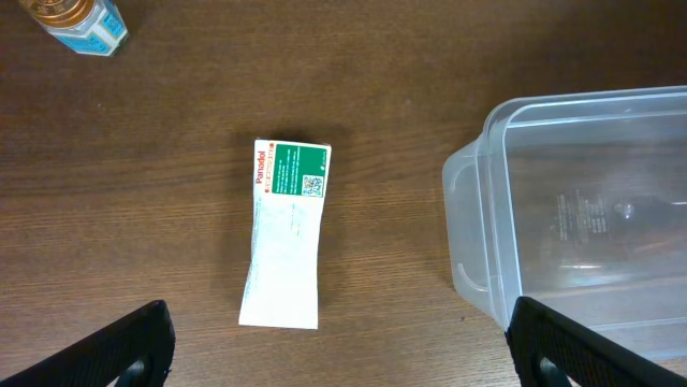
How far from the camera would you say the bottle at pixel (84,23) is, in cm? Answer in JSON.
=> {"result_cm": 21.7}
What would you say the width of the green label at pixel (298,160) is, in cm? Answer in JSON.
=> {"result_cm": 3.3}
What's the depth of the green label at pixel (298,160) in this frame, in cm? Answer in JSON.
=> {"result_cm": 23.2}
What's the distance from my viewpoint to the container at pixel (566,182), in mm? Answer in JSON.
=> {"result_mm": 275}
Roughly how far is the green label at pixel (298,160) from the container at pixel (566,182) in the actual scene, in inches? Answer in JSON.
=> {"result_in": 8.3}
